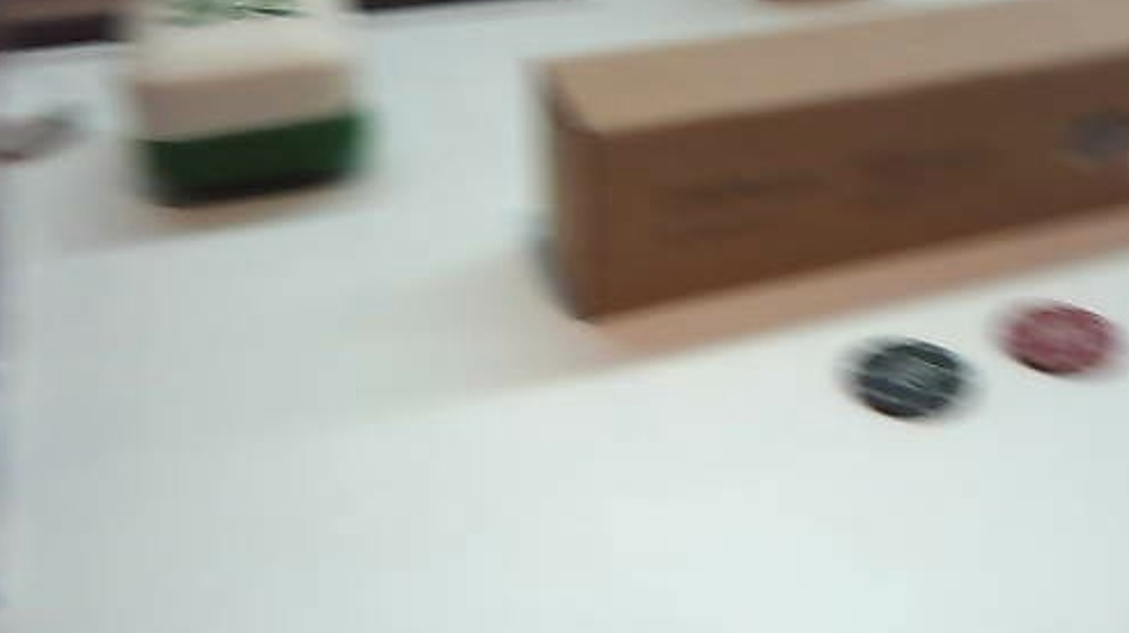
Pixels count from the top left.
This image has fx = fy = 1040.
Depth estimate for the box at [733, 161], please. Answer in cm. 32.9 centimeters
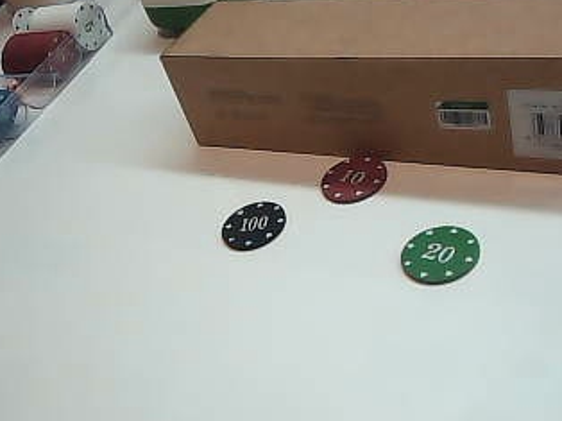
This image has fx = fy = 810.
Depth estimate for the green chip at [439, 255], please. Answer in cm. 40.0 centimeters
